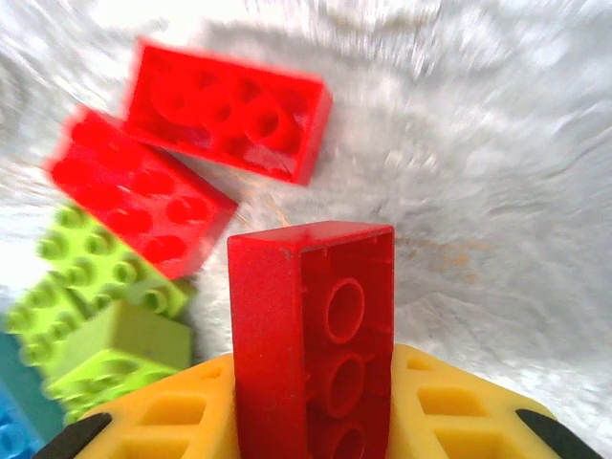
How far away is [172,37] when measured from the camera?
0.471ft

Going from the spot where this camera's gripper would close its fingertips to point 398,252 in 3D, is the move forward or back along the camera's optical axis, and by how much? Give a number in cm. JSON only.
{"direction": "forward", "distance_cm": 3.4}

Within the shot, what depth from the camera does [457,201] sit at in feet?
0.400

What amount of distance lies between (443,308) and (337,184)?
0.055m

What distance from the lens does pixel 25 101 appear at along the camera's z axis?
16.2cm

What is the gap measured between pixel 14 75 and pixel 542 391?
240mm

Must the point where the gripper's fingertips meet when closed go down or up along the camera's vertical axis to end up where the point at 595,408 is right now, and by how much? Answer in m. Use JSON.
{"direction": "down", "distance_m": 0.020}

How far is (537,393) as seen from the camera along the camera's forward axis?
11.9 cm

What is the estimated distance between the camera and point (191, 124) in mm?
121

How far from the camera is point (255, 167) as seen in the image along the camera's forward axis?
11.7 centimetres

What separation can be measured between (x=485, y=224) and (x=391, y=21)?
7.4 centimetres

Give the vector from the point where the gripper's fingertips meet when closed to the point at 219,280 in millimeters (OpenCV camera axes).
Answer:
(-35, -16, 50)

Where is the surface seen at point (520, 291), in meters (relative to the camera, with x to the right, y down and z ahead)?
(0.068, 0.020, 0.119)

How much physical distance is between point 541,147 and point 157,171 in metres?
0.124

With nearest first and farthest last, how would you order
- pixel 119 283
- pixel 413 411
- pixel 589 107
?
pixel 413 411 → pixel 589 107 → pixel 119 283

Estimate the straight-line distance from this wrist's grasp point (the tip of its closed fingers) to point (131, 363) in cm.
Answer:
6.2

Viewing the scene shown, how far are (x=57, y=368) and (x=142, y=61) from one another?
0.107m

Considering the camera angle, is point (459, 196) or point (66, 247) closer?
point (459, 196)

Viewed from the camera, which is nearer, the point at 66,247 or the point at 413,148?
the point at 413,148

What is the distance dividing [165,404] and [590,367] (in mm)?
124

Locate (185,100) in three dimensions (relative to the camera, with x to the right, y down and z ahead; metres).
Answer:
(-0.040, -0.042, 0.121)

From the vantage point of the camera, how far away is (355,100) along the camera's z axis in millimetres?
128

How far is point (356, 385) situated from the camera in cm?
7.8

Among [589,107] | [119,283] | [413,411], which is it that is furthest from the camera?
[119,283]

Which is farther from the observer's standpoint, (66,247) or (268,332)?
(66,247)

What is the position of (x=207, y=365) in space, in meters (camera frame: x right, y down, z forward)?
(-0.022, 0.030, 0.083)

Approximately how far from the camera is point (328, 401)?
6.9 cm
